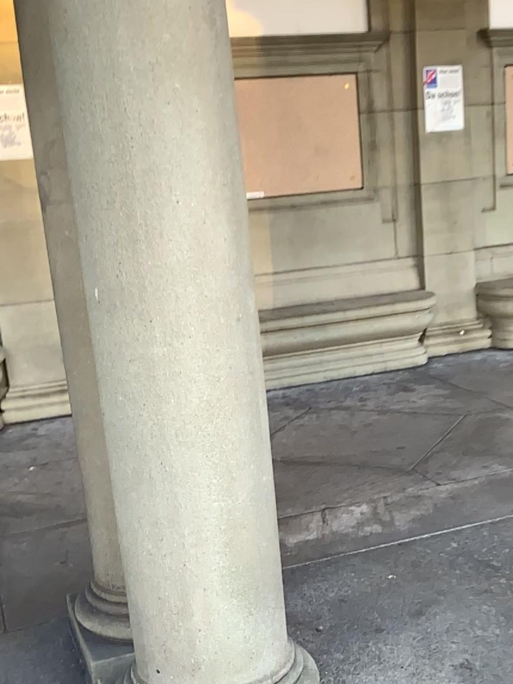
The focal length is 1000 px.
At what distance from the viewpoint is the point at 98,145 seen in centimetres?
226

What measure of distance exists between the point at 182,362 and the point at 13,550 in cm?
216

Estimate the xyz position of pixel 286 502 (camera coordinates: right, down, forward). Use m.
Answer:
(0.13, 0.72, 4.42)

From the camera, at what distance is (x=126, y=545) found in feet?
8.27

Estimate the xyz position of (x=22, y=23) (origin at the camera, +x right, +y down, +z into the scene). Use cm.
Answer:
(-53, -73, 239)

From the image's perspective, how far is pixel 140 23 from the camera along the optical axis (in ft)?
7.18

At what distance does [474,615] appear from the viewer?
128 inches

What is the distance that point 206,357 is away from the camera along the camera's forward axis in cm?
235

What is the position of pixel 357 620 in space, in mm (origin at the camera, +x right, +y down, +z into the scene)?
(337, 940, 3296)

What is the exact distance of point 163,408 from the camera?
236 cm

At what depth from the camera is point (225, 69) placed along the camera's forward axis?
229cm

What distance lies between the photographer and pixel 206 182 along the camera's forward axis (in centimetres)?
230

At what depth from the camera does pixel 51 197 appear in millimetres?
2587
